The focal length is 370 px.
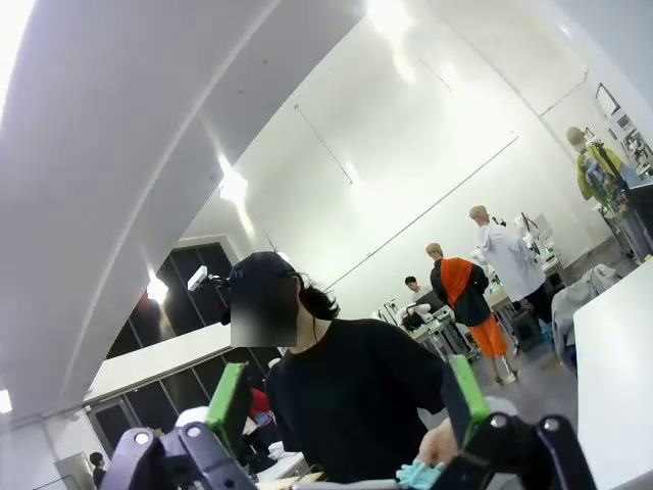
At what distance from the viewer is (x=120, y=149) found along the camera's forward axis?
1.532 m

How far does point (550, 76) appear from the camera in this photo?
4.809 metres

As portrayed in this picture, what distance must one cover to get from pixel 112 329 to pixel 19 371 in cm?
126.9

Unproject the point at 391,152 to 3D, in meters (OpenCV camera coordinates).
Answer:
(1.062, -1.716, 5.833)

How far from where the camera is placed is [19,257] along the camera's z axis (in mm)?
1638

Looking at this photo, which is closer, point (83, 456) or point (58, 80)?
point (58, 80)

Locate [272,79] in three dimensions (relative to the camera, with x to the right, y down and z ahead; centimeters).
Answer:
(-27.4, -90.2, 170.6)

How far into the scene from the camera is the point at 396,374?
0.863 meters

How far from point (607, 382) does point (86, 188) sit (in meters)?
2.264

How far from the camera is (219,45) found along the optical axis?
1.357 metres

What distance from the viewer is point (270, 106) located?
187.5 cm

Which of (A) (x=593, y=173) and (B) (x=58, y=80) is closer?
(B) (x=58, y=80)

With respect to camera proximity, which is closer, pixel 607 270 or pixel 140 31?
pixel 140 31

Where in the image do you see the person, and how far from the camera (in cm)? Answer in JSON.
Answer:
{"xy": [347, 388], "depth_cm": 85.6}

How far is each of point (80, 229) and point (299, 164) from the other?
4.985 m

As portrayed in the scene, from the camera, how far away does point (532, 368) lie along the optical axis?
3093 millimetres

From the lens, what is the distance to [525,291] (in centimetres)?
278.8

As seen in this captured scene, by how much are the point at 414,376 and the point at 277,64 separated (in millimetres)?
1536
